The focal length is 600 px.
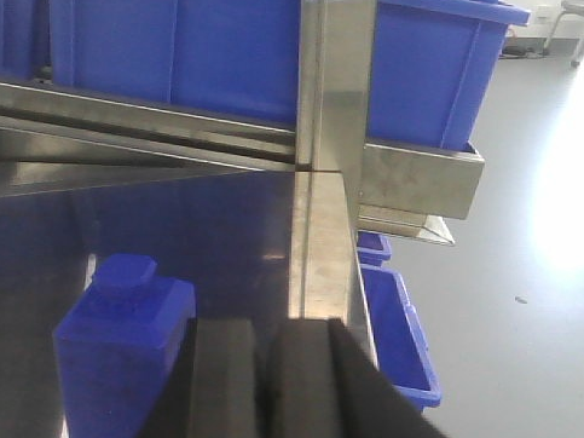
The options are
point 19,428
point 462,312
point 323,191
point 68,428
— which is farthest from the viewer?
point 462,312

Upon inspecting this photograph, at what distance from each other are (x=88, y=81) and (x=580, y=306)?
1.610m

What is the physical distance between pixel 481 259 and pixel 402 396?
1.992 metres

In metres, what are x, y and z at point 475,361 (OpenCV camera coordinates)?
(0.456, 0.353, 1.544)

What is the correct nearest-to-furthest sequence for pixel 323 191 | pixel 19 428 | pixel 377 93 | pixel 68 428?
1. pixel 68 428
2. pixel 19 428
3. pixel 323 191
4. pixel 377 93

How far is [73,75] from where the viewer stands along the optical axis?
1.942 feet

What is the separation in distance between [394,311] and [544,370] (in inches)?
23.00

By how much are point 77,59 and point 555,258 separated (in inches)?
71.01

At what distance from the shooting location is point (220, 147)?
0.593 metres

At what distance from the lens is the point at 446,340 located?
5.289 feet

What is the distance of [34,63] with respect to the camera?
0.652m

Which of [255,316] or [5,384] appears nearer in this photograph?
[5,384]

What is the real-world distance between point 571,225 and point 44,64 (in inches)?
79.43

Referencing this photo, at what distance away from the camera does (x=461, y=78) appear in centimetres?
58.5

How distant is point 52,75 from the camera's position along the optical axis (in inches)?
23.56

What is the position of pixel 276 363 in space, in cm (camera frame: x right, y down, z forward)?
(-0.3, 2.4, 10.2)

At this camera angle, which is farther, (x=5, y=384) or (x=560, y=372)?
(x=560, y=372)

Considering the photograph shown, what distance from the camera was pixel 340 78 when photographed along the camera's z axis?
0.516m

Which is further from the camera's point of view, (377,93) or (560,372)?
(560,372)

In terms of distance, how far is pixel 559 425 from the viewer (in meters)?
1.367

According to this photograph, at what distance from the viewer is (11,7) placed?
615 mm

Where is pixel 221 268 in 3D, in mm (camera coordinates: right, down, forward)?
(-47, 33, 402)

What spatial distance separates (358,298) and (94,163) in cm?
31.0
